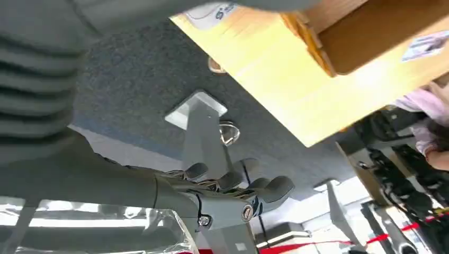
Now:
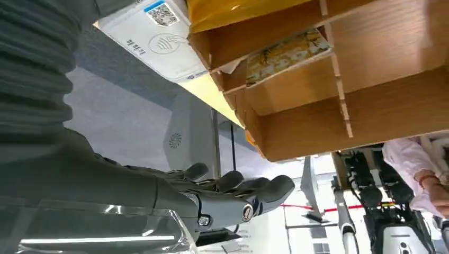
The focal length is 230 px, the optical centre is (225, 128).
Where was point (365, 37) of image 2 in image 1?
out of view
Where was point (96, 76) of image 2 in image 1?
[101, 136]
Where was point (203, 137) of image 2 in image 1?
[220, 172]
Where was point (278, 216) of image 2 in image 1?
out of view
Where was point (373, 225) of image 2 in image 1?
[435, 239]
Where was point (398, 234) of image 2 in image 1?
out of view
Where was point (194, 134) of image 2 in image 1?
[210, 169]
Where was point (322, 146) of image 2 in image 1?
[409, 29]
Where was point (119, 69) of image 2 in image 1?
[124, 123]
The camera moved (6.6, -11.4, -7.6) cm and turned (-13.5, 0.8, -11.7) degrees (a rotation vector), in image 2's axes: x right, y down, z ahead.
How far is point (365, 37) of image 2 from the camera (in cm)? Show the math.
Match in image 1: out of view, so can't triangulate
Depth ~ 20.7 cm
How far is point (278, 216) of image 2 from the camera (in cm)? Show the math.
Match in image 1: out of view, so can't triangulate
Depth ~ 531.1 cm
